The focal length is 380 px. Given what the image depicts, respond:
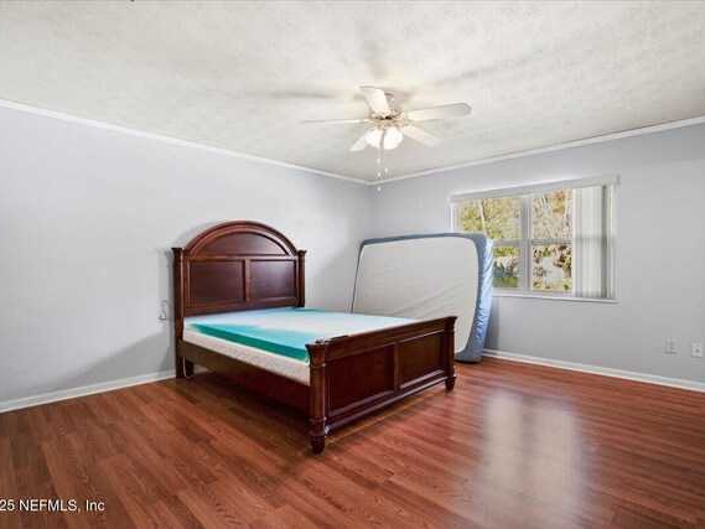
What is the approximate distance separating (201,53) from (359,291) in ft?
12.7

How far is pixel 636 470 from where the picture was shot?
2084 mm

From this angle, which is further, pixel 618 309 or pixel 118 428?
pixel 618 309

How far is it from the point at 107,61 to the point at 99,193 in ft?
4.71

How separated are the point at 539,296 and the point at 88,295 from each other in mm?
4606

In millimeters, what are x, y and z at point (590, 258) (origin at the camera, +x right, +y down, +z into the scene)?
(2546, -66, 3983)

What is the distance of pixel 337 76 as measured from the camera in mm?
2616

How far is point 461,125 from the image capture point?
3.56 metres

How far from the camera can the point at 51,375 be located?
329 cm

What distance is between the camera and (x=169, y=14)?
2.00 m

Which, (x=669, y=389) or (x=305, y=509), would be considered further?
(x=669, y=389)

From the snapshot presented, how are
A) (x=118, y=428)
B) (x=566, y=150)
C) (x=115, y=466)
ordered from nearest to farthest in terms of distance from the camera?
(x=115, y=466) < (x=118, y=428) < (x=566, y=150)

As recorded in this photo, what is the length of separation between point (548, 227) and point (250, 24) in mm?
3724

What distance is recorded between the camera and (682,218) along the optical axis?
341 centimetres

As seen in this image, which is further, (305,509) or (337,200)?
(337,200)

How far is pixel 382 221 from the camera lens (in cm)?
597

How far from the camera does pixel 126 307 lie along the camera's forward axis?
3.69 m

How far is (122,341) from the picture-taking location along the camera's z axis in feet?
12.0

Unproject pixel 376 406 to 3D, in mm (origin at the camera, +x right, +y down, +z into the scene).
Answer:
(176, 1046, 2785)

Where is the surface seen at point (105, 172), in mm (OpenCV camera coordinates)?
(-2261, -842, 3571)

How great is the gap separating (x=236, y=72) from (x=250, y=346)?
199 centimetres

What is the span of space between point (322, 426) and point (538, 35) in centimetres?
264

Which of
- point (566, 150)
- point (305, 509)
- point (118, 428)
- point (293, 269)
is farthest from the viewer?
point (293, 269)
